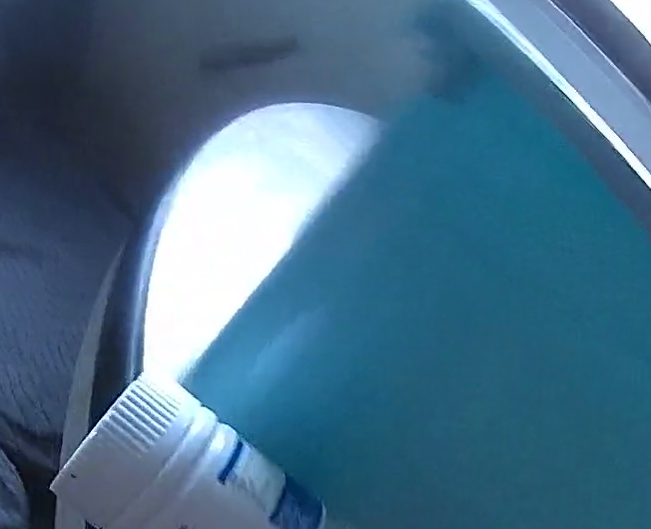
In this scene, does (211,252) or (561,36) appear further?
(561,36)

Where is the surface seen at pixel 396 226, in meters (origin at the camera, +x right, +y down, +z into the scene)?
(0.019, -0.011, 0.201)

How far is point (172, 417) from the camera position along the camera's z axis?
184mm

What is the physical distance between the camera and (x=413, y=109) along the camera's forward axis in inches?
7.48

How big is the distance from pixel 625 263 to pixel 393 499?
10.7 centimetres

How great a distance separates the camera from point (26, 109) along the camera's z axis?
2.829ft

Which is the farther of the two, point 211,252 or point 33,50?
point 33,50

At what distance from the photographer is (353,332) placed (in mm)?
216

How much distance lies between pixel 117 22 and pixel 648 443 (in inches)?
36.53

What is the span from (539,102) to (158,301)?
17.6cm

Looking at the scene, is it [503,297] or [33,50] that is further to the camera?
[33,50]

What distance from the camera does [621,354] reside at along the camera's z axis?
0.625 ft

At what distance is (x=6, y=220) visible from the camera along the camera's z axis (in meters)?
0.752

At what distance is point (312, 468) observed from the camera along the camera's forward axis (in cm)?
23.8

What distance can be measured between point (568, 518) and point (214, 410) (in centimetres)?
12.0

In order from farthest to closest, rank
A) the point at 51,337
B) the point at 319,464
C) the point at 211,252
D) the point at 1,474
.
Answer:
the point at 51,337
the point at 1,474
the point at 211,252
the point at 319,464

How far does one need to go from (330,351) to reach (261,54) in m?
0.791

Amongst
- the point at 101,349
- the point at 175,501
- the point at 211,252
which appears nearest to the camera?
the point at 175,501

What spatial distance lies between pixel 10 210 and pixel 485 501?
26.86 inches

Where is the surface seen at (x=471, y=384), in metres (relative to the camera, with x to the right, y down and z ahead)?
(0.042, 0.033, 0.209)

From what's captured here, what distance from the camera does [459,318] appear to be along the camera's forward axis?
0.668 feet

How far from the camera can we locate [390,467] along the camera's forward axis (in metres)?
0.229

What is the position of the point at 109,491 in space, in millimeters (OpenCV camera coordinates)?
(-53, 55, 174)
